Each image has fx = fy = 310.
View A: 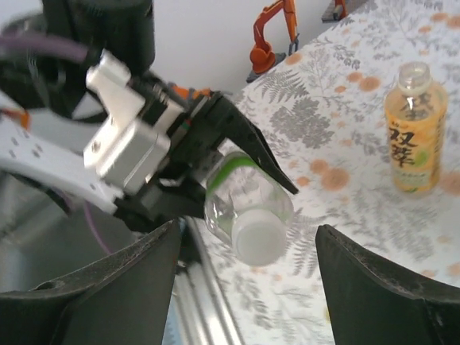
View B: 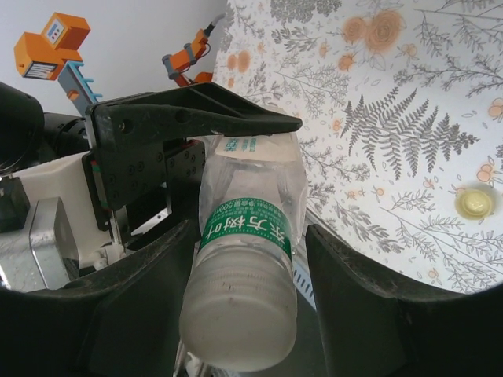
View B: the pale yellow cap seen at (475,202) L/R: right
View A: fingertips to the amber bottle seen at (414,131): 11in
